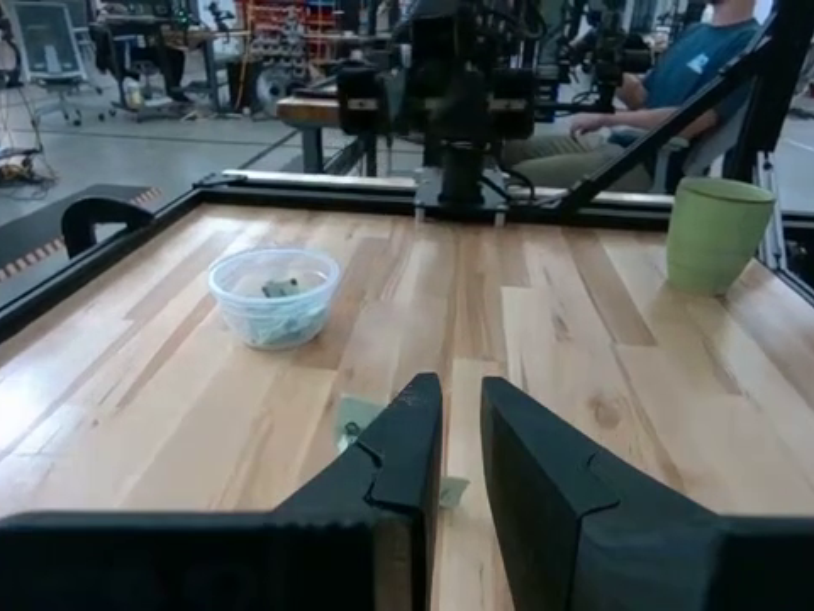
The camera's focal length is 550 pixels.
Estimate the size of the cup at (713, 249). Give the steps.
Real size ≈ 12.0 cm
Opposite edges: (704, 294), (729, 181)
Size in the image = √((729 − 704)² + (294 − 181)²) = 116 px
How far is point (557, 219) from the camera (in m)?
0.742
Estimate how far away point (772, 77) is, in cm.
65.5
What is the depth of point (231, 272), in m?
0.470
